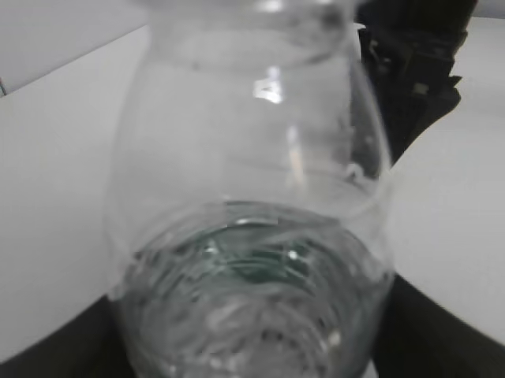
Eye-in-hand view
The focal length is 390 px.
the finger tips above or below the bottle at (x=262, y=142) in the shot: below
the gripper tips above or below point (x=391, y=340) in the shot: above
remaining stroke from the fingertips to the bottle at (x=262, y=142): 0.196 m
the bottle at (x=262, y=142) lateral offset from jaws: right 0.004 m
